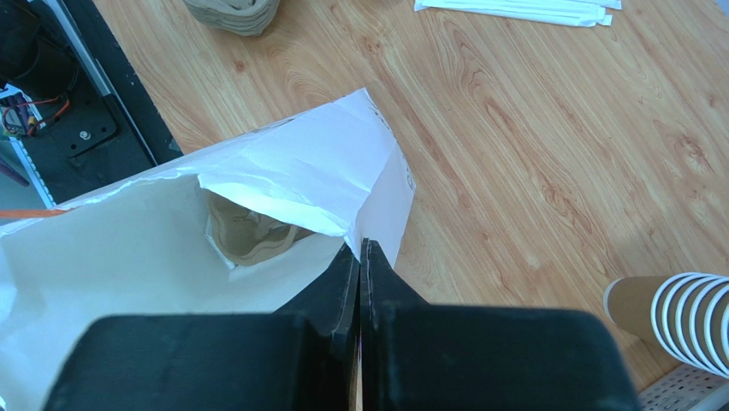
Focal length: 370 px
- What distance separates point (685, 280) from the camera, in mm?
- approx. 350 mm
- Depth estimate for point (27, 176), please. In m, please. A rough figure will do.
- approx. 0.44 m
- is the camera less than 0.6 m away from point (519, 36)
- yes
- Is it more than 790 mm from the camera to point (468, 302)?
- no
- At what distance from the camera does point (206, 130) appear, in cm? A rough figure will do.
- approx. 46 cm
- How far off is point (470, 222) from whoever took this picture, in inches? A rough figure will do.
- approx. 18 in
